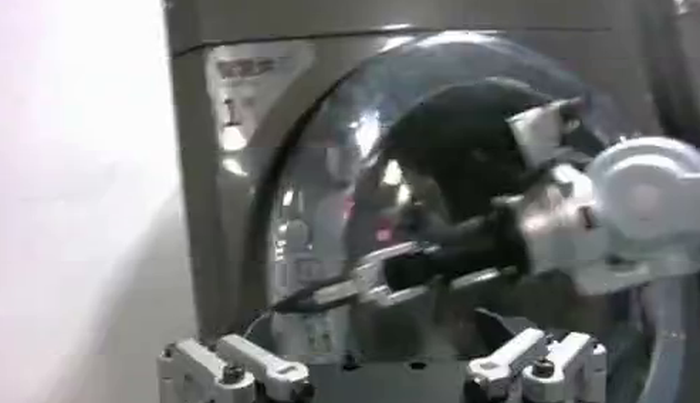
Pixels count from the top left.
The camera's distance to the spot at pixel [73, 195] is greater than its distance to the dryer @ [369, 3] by 629 mm.
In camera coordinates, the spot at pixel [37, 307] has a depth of 1170 mm.
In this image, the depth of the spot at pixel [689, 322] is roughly 623 mm.
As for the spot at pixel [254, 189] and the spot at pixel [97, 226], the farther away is the spot at pixel [97, 226].
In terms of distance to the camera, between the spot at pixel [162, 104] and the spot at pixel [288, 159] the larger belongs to the spot at pixel [162, 104].
